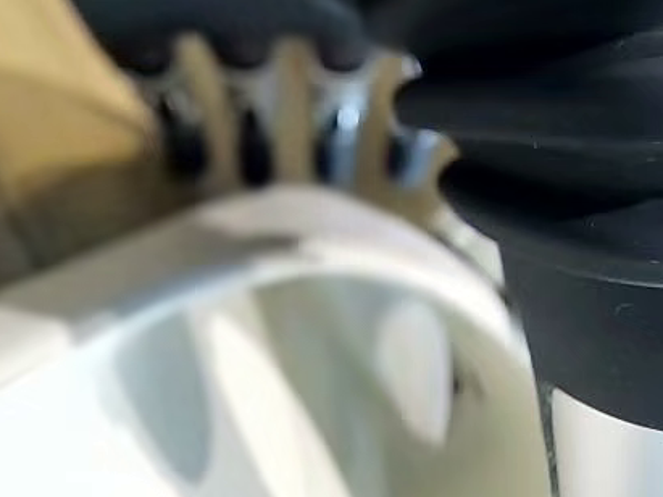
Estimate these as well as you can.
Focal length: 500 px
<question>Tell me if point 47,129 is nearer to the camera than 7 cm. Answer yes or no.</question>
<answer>no</answer>
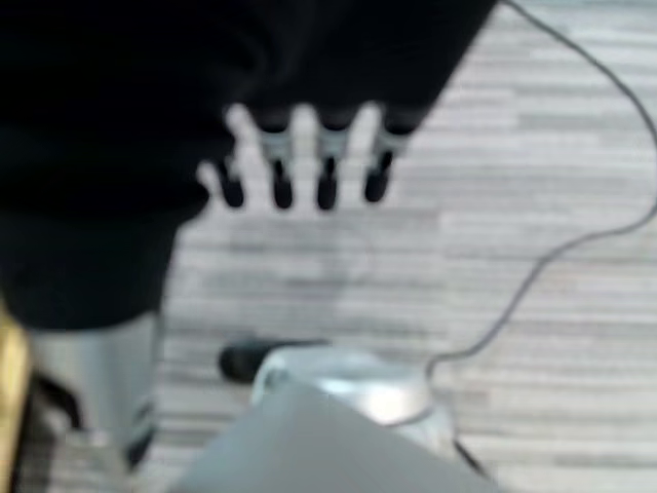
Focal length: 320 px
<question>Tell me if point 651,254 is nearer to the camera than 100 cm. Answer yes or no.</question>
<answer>yes</answer>
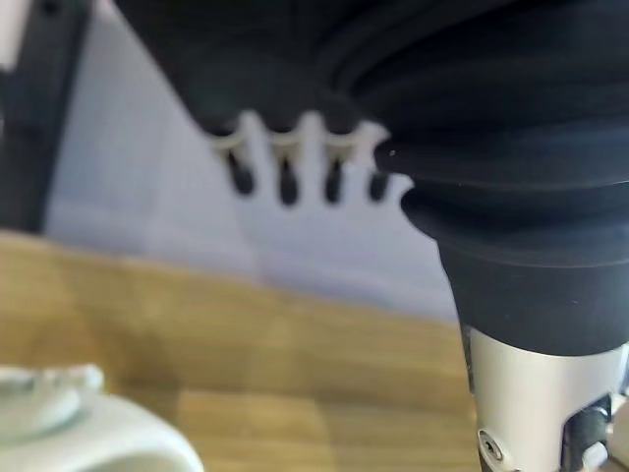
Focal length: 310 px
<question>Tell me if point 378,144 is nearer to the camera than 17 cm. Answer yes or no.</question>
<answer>yes</answer>
